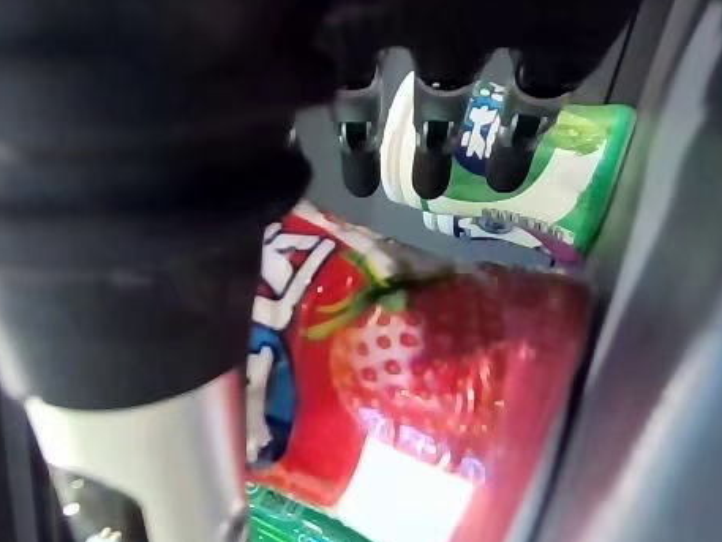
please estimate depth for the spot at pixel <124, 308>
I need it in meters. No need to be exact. 0.06
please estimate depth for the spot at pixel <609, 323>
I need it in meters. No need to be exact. 0.11
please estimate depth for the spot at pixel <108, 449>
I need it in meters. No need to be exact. 0.07
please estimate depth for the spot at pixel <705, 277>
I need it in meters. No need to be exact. 0.07
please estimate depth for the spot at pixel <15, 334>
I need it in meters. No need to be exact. 0.06
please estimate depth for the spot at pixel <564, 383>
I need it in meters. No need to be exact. 0.12
